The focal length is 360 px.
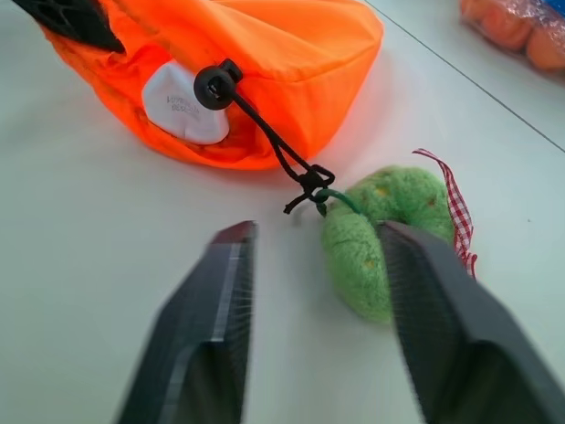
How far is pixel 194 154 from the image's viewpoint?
179 mm

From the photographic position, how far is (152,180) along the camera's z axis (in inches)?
7.13

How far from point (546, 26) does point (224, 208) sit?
288 mm

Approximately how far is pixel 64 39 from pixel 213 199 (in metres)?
0.101

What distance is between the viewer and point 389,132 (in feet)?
0.730

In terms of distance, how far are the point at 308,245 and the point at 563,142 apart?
8.03 inches

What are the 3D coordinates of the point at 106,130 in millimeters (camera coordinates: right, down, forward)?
(-97, -45, 199)

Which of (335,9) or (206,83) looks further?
(335,9)

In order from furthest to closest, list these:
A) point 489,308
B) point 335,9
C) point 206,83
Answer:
1. point 335,9
2. point 206,83
3. point 489,308

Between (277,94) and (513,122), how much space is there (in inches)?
7.39

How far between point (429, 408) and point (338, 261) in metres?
0.070

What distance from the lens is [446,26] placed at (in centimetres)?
32.9

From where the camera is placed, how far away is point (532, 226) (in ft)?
0.606

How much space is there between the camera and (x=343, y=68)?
183 mm

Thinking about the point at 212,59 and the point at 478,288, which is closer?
the point at 478,288

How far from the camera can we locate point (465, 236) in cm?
16.7

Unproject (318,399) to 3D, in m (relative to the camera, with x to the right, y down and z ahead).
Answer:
(0.010, 0.053, 0.101)

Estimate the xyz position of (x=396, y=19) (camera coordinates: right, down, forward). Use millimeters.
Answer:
(104, -175, 327)

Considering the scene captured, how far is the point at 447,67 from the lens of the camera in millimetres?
286

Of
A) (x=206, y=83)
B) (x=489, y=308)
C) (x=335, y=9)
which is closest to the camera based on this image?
(x=489, y=308)

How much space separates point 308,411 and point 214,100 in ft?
0.389

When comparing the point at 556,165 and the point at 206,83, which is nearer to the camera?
the point at 206,83

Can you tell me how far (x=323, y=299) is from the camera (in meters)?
0.143
